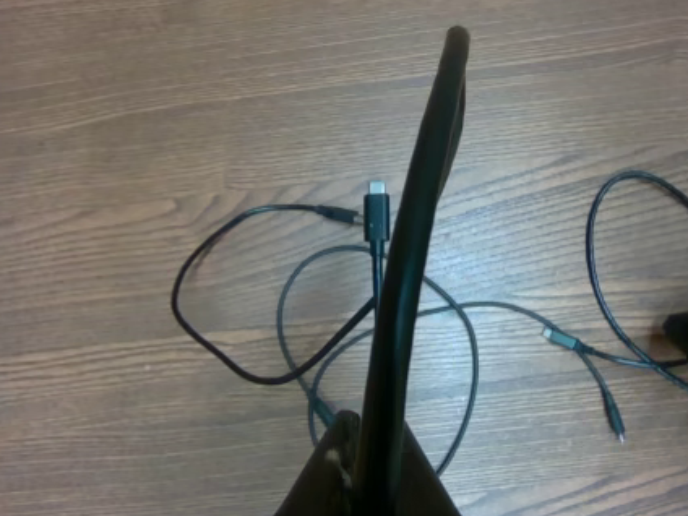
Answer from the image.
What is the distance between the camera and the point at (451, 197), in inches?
about 18.7 in

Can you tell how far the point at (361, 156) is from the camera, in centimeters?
about 48.3 cm

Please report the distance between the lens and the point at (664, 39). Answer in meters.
about 0.484 m

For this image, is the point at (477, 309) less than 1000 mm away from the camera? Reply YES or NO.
YES

